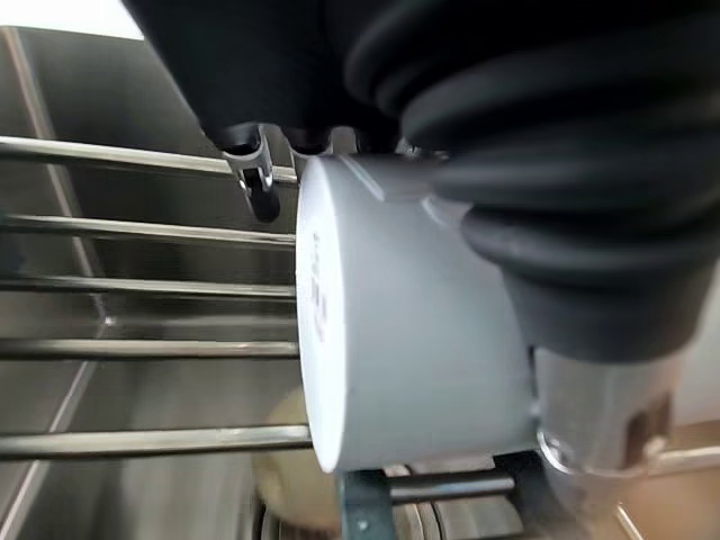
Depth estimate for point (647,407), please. 62 mm
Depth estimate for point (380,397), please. 74 mm
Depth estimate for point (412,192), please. 81 mm
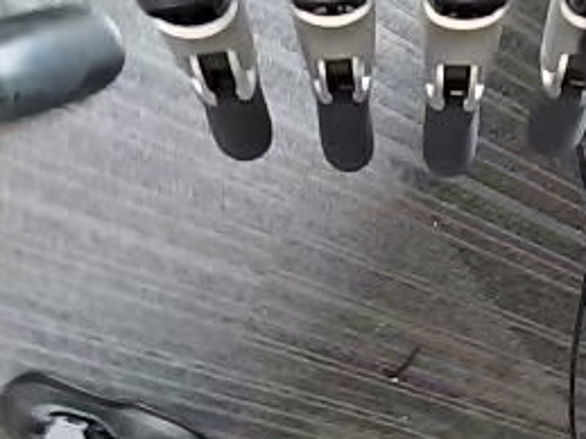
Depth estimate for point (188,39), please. 141 mm
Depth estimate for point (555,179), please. 690 mm
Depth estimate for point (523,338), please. 731 mm
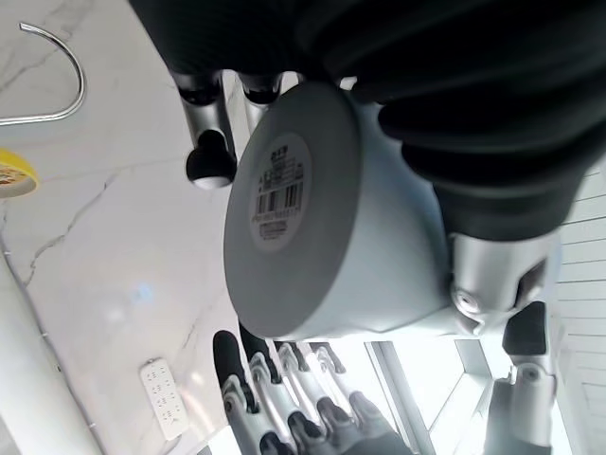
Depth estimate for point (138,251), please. 832 mm
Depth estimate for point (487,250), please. 67 mm
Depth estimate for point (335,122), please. 76 mm
